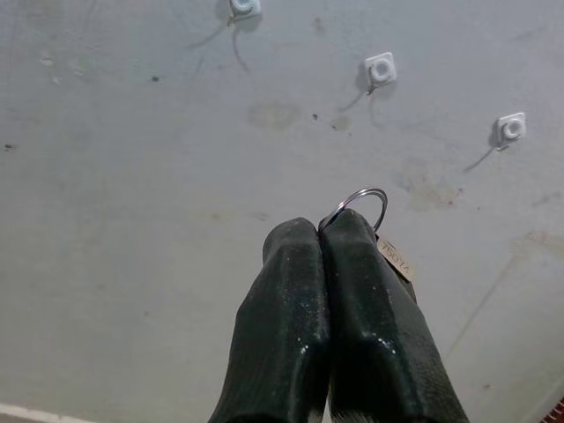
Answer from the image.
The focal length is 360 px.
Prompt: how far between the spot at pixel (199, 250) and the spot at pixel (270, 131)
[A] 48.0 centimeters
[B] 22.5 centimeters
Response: B

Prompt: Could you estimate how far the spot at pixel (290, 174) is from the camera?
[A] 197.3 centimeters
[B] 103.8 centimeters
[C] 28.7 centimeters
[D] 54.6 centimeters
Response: D

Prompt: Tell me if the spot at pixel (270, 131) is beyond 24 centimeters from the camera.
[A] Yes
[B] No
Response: A

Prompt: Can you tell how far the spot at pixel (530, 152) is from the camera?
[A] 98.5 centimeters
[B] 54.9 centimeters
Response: B

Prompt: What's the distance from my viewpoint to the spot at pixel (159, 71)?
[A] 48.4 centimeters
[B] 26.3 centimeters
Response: A

